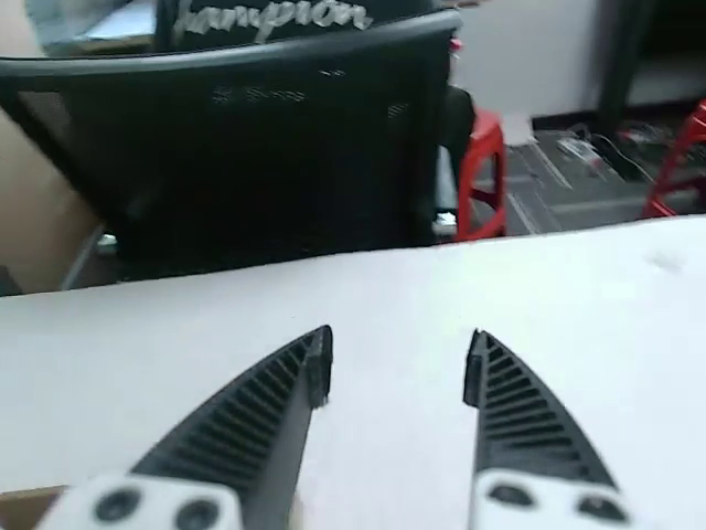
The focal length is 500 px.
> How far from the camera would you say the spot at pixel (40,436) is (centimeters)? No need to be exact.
34 cm
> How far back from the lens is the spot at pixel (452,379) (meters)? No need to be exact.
0.34 m
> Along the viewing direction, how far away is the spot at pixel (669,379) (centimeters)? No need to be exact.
32 cm
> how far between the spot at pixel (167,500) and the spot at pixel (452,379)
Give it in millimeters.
284 mm
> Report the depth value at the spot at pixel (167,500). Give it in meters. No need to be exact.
0.07 m
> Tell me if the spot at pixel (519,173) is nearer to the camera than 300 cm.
yes
